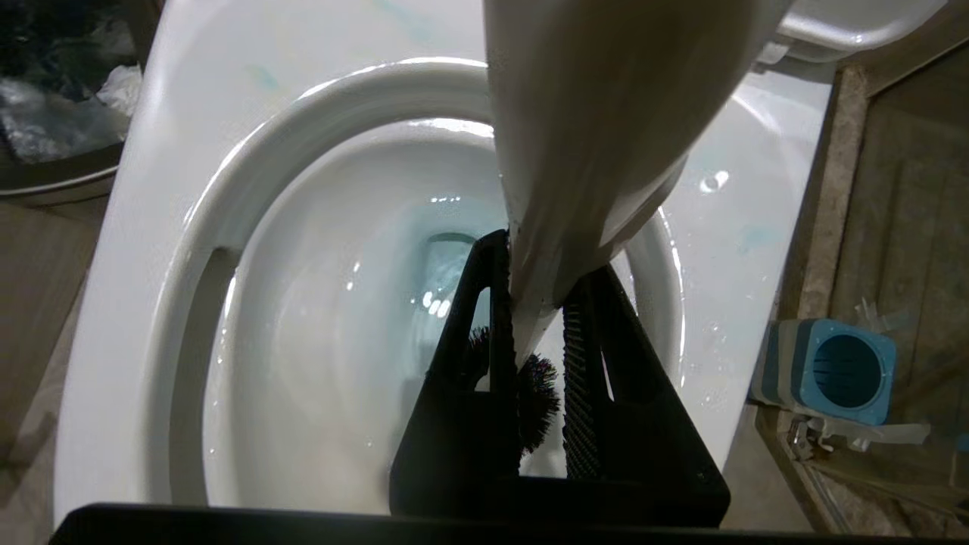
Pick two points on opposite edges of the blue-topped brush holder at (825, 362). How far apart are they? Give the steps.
True span ~ 10.1 cm
Opposite edges: (817, 412), (833, 320)
Span in the image = sqrt((833 - 817)**2 + (412 - 320)**2) = 93 px
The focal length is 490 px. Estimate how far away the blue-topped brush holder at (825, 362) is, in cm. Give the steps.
Depth = focal length * true span / span in the image = 490 * 10.1 / 93 = 53.2 cm
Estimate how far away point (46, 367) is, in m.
0.629
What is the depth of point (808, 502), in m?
0.645
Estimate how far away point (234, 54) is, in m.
0.278
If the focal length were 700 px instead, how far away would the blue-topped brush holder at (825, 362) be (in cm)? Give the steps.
Depth = focal length * true span / span in the image = 700 * 10.1 / 93 = 76.0 cm
